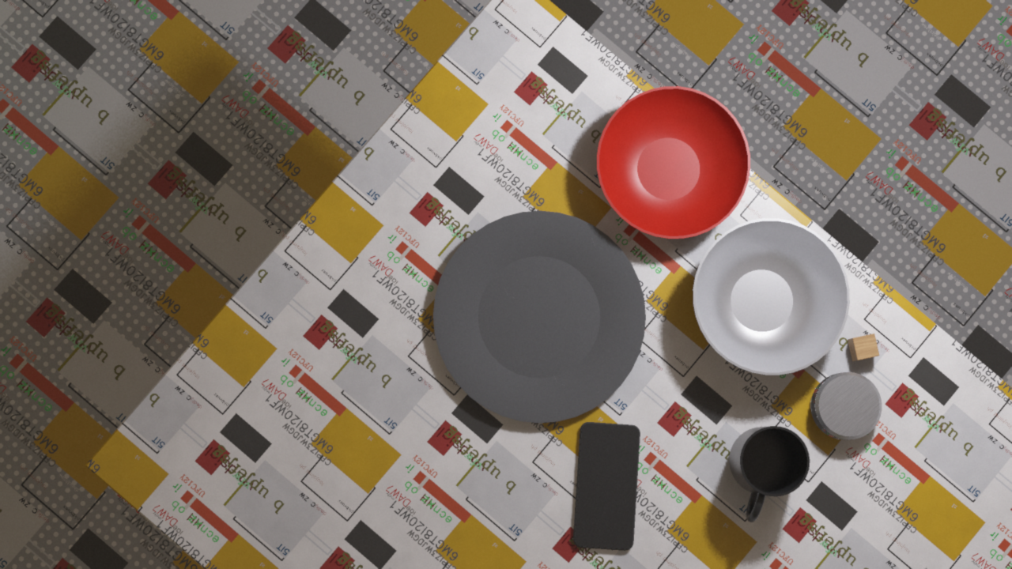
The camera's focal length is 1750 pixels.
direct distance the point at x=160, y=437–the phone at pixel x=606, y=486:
0.57 m
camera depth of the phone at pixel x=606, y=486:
2.20 m
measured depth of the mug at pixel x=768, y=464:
2.21 m
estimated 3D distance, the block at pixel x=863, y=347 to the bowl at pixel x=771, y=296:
0.13 m
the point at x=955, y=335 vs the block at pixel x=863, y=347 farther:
the point at x=955, y=335
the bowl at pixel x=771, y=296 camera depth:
2.23 m
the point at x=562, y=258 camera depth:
2.23 m
